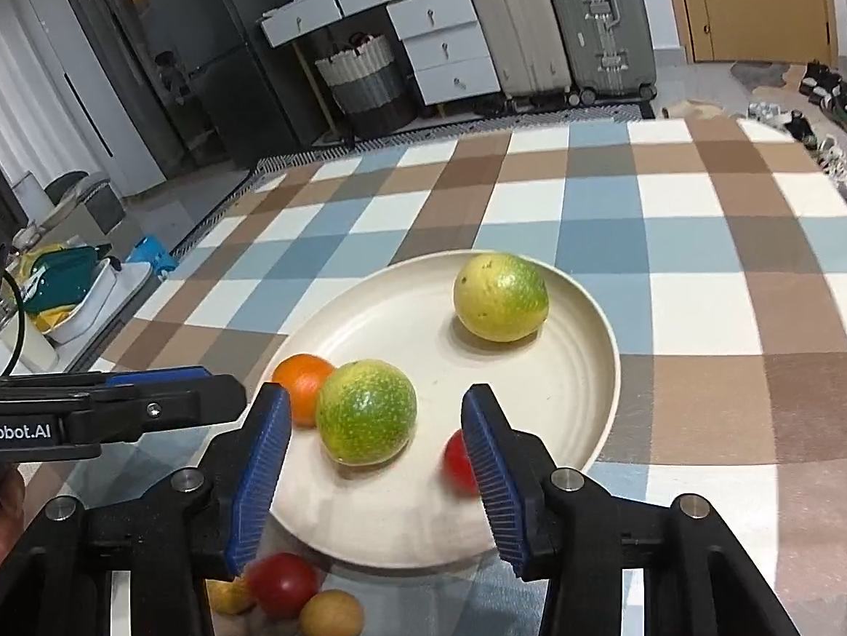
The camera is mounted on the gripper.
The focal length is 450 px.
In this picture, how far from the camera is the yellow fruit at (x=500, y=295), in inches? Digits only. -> 8.6
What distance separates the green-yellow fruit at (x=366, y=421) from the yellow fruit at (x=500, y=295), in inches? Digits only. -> 3.6
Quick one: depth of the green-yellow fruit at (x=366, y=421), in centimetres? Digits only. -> 18.9
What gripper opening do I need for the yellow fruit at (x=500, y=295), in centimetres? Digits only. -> 5.1
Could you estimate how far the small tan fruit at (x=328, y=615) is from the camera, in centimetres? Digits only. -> 14.0
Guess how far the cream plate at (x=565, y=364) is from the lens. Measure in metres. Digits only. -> 0.215
